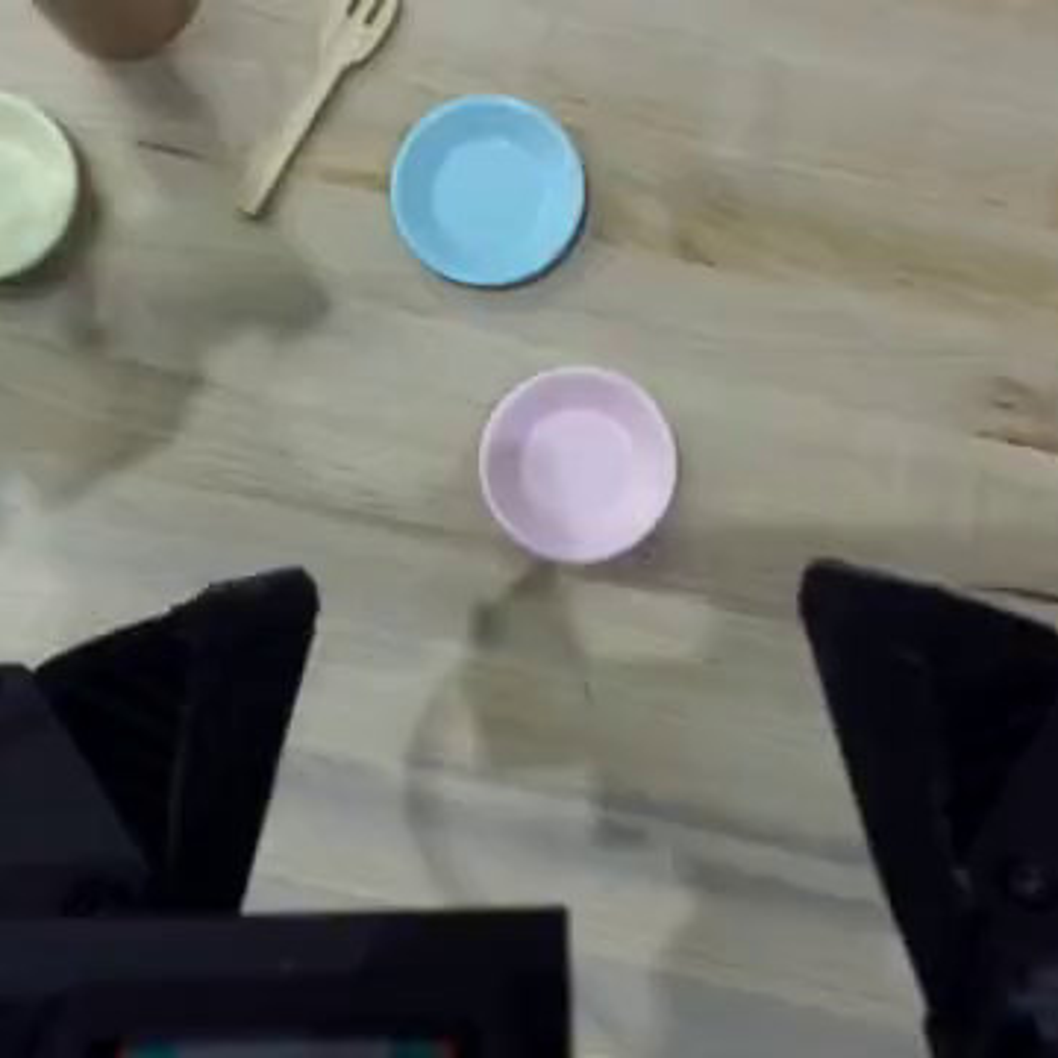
How much jaw opening does the light blue plate at (489, 166) require (centimetres)? Return JSON.
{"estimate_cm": 7.7}
How wide is the pink plate at (580, 439), for grasping purposes (centimetres)? Return JSON.
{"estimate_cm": 7.8}
Report the point-to-point distance between the light blue plate at (489, 166) and the pink plate at (580, 439). In centimetres, please. Return JSON.
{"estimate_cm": 11.9}
